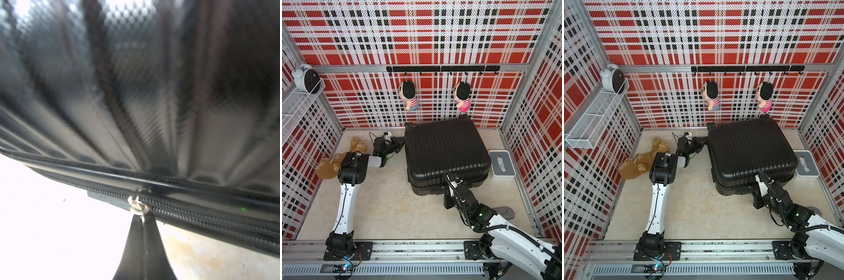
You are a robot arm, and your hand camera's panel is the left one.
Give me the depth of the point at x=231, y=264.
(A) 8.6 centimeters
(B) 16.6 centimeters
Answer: (B) 16.6 centimeters
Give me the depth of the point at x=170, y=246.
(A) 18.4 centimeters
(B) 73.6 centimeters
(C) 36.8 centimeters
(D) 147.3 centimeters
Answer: (A) 18.4 centimeters
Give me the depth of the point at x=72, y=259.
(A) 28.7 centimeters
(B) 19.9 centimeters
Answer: (B) 19.9 centimeters
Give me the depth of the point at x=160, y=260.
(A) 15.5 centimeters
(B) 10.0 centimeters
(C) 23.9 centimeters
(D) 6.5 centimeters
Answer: (D) 6.5 centimeters
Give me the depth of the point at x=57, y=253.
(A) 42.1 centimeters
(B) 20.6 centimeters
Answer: (B) 20.6 centimeters
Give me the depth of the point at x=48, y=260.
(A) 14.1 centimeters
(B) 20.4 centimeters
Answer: (B) 20.4 centimeters
